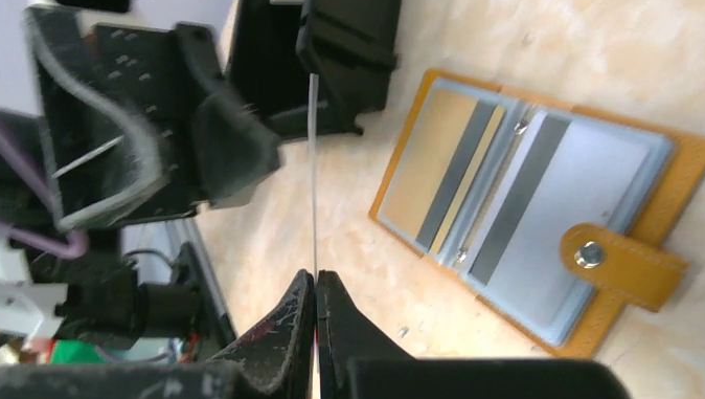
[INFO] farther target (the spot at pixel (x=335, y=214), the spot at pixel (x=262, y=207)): The spot at pixel (x=262, y=207)
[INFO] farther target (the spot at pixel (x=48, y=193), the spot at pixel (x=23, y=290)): The spot at pixel (x=23, y=290)
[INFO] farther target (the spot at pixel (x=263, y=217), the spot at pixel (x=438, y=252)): The spot at pixel (x=263, y=217)
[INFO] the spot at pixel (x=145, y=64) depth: 22.8 centimetres
